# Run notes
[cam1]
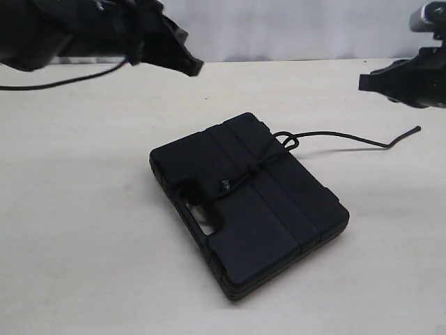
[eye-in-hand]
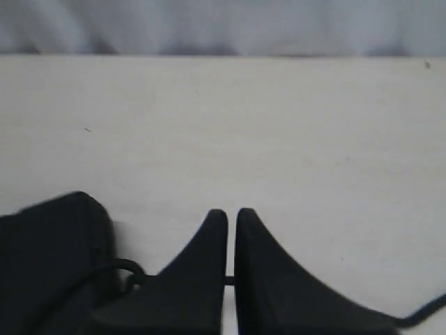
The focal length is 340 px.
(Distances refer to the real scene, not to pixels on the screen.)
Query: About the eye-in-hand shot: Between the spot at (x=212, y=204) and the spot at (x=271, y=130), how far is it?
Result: 11.7 cm.
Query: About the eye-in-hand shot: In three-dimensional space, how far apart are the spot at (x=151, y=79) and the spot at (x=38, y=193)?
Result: 21.2 cm.
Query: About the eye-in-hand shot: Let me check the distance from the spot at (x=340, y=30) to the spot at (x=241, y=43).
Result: 12.9 cm.
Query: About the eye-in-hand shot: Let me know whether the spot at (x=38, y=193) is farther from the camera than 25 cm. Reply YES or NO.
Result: YES.
